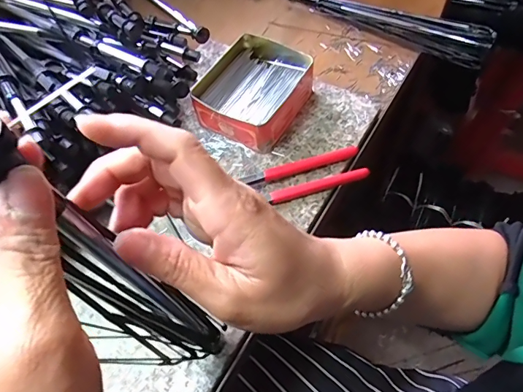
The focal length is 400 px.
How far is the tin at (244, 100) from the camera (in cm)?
46.5
